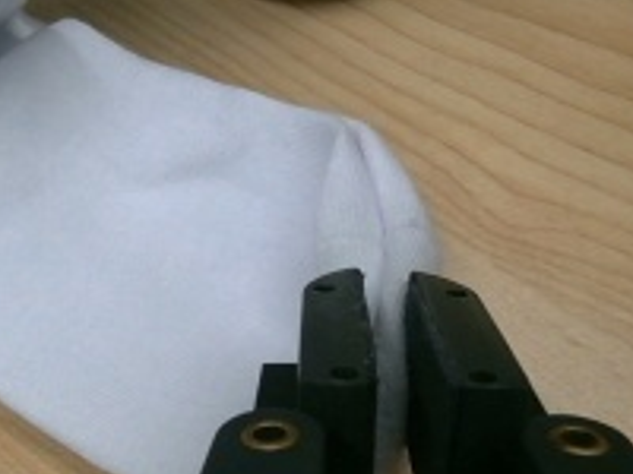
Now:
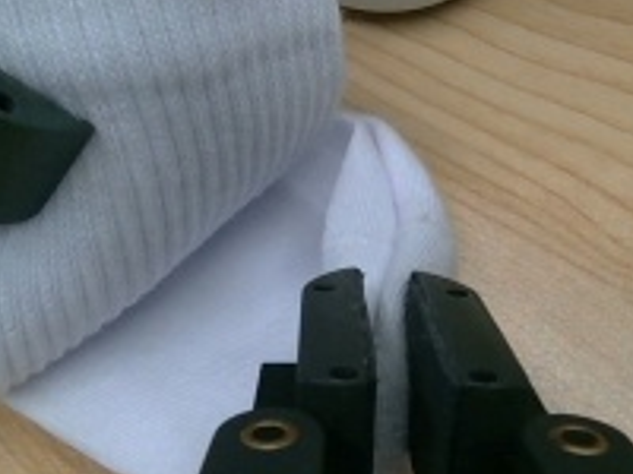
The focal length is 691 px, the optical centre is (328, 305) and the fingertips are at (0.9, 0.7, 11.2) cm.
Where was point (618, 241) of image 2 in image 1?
[491, 213]
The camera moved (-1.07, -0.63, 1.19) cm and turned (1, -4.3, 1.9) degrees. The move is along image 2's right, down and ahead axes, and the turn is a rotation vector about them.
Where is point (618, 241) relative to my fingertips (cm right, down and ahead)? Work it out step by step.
Match in image 1: (491, 213)
Lens distortion: small
Corrected for the turn = (491, 213) rotated by (-1, 4.3, -1.9) degrees = (543, 217)
Disparity in x = 543 − 618 = -75 px
Pixels from centre = 543 − 328 = 215 px
Depth = (focal length × move right − pixels from centre × move ahead) ÷ disparity = (691 × (-1.07) − 215 × 1.19) ÷ (-75) = (-739.37 − 255.85) ÷ (-75) = -995.22 ÷ (-75) = 13.3 cm
Right of the camera = (x − centre x) × depth ÷ focal length = (618 − 328) × 13.3 ÷ 691 = 5.6 cm
Down from the camera = (y − centre y) × depth ÷ focal length = (241 − 305) × 13.3 ÷ 691 = -1.2 cm
From the fingertips = (right, down, depth) − fingertips = (5.6, -1.2, 13.3) − (0.9, 0.7, 11.2) = (4.7, -1.9, 2.1) cm
Would closing now pinch that exact spot? no
